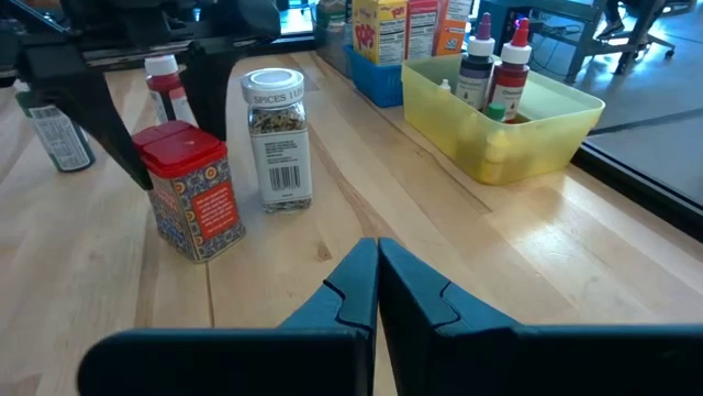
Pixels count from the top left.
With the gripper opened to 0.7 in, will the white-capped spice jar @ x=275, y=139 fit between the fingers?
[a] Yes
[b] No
[b]
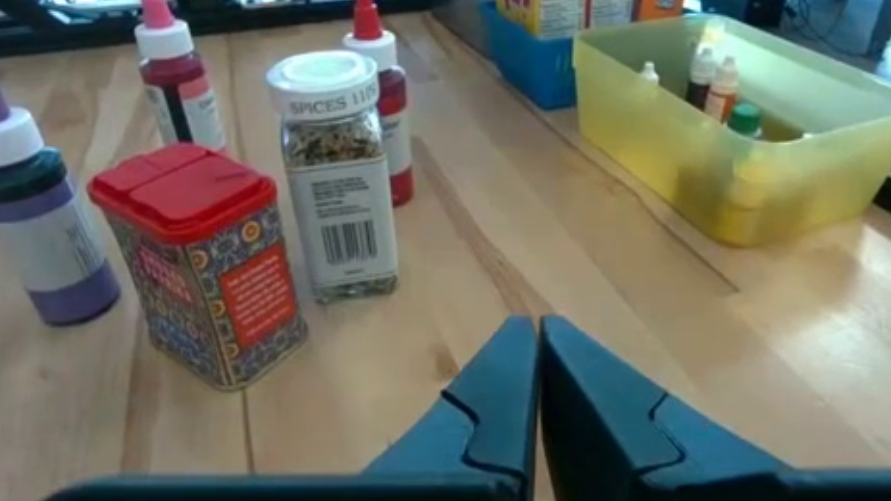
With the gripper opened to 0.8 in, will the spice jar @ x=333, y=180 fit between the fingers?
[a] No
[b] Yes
[a]
